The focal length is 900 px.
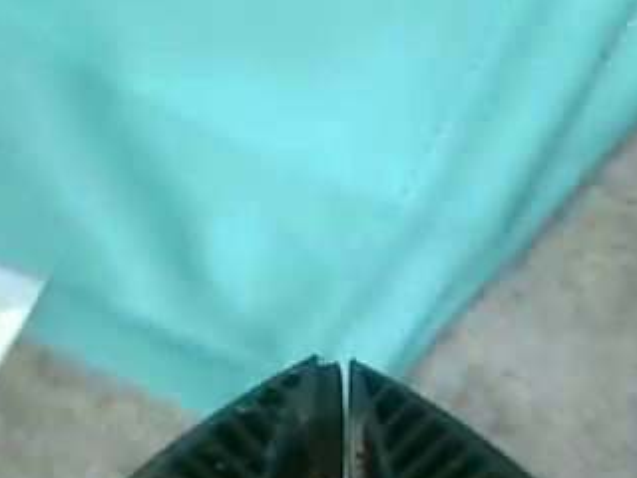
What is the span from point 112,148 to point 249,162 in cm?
2.3

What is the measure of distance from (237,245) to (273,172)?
15 millimetres

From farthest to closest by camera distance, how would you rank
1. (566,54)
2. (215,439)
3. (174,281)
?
(174,281) > (566,54) > (215,439)

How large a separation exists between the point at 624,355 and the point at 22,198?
0.113m

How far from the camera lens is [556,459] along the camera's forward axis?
6.96 inches

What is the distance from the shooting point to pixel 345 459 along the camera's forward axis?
0.131 m

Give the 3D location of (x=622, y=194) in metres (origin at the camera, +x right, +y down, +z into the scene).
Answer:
(0.053, -0.008, 0.155)

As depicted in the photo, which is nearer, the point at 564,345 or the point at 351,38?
the point at 351,38

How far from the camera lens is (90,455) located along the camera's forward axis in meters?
0.187

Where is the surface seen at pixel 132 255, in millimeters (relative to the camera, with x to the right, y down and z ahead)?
(-33, 3, 164)

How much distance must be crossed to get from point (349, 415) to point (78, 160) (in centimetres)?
6.6

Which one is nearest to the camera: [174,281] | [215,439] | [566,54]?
[215,439]

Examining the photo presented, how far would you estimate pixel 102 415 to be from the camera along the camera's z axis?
183 millimetres

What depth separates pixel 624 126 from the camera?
148 mm

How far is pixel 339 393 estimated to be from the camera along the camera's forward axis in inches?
5.10

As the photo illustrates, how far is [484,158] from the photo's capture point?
149 millimetres

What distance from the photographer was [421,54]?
0.146 meters

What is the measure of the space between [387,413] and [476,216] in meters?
0.044

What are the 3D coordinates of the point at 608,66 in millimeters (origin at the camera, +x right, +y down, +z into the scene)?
(46, -28, 143)

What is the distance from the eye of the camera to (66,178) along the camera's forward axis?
6.27 inches

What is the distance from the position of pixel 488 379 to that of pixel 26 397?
91 mm

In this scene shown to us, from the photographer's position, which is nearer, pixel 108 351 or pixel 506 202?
pixel 506 202

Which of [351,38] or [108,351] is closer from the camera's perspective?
[351,38]
